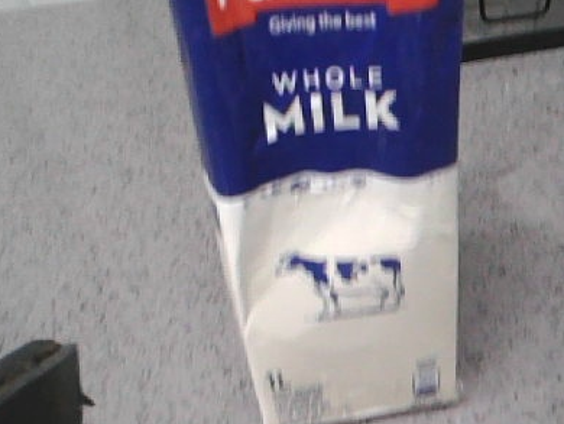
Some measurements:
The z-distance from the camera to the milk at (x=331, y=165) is 19.1 cm.
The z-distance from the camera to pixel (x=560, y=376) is 26.4 cm.
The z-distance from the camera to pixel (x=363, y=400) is 25.2 cm.
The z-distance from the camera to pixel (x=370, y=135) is 18.5 cm.
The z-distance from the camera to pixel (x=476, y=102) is 41.7 cm.
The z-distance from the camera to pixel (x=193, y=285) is 33.7 cm.
